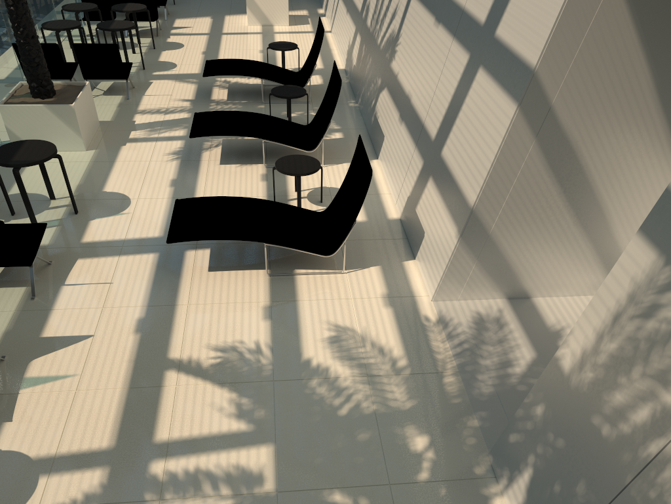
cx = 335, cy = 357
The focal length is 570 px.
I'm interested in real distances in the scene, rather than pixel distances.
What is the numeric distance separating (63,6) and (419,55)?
847 centimetres

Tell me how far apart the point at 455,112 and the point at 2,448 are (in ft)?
16.7

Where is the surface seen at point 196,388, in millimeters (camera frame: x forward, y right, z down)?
(4833, -1172, 256)

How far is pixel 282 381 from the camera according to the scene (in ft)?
16.2

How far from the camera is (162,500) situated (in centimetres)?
403

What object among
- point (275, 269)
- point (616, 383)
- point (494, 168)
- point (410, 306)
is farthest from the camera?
point (275, 269)

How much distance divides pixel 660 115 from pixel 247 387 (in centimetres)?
413

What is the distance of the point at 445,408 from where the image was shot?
4.75 m

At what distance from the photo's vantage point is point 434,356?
5227mm

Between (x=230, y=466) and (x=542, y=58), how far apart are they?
3884mm

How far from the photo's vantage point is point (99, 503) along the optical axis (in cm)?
399

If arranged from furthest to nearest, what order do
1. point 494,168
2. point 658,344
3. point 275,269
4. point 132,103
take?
point 132,103 → point 275,269 → point 494,168 → point 658,344

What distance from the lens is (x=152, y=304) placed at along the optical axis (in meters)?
5.66

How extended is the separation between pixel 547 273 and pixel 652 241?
2.78m

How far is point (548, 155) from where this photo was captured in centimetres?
489

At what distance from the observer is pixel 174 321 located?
5.49 m

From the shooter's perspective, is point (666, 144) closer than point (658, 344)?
No

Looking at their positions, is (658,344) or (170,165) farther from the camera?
(170,165)

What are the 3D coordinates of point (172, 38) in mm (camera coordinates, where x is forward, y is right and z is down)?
(12806, -3665, -7164)

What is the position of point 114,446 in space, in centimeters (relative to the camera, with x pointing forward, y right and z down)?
(436, -169, 67)

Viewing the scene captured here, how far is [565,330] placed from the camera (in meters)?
5.57

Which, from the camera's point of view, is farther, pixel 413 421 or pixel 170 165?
pixel 170 165

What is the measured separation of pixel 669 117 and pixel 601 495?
11.3ft
